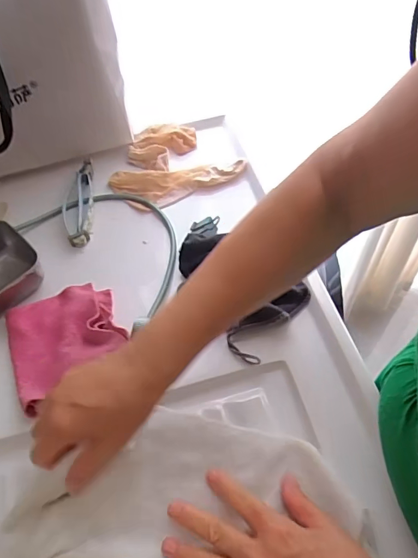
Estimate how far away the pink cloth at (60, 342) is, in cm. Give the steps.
Endpoints: (14, 381), (128, 333)
Real size ≈ 13.3 cm
Apparent size = √((128 - 14)² + (381 - 333)²) = 124 px
Focal length ≈ 430 px
Distance = focal length · real size / apparent size = 430 · 13.3 / 124 = 46.1 cm
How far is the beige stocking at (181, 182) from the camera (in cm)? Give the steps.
Endpoints: (113, 173), (244, 172)
Real size ≈ 18.7 cm
Apparent size = √((244 - 113)² + (173 - 172)²) = 131 px
Distance = focal length · real size / apparent size = 430 · 18.7 / 131 = 61.4 cm
